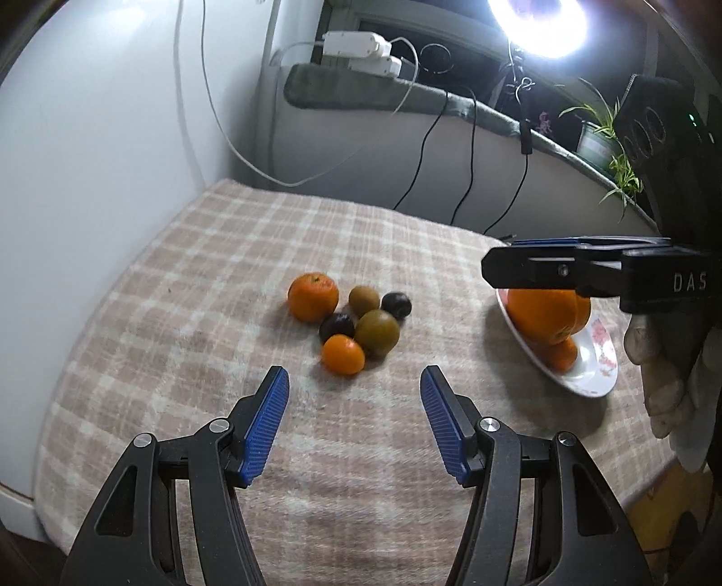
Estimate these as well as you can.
- distance between the spot at [472, 323] and the checked cloth @ [235, 252]: 236 millimetres
- the checked cloth @ [235, 252] depth value: 250 millimetres
- the spot at [246, 391] to the spot at [145, 429] dist: 73 millimetres
- d(the spot at [421, 323], the spot at [590, 362]): 201 millimetres
- camera-to-spot at [421, 323] distance: 230 millimetres
- the spot at [590, 362] depth: 212 millimetres
- the spot at [145, 429] depth beyond the spot at [184, 450]: 53 millimetres
- sensor-to-spot at [246, 391] distance: 155 millimetres
